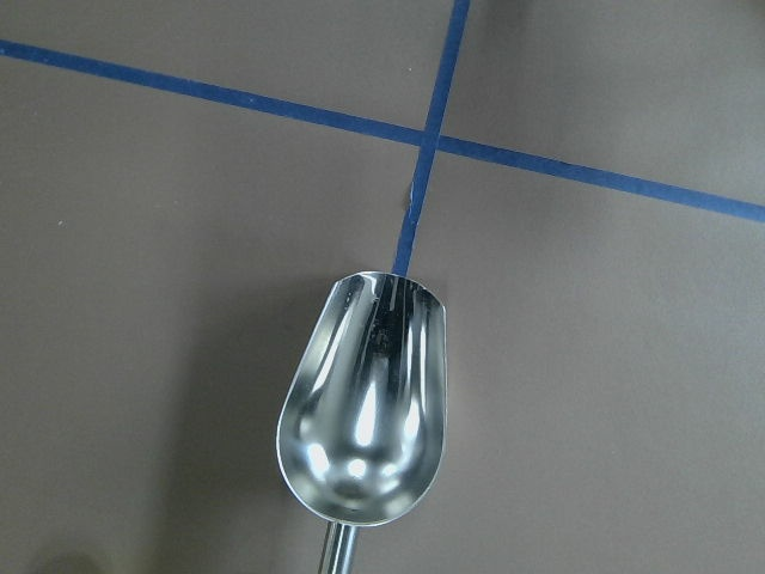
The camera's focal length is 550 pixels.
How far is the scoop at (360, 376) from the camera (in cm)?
32.3
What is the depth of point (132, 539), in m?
0.365
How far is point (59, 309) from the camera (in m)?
0.364
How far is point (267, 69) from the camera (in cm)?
36.0
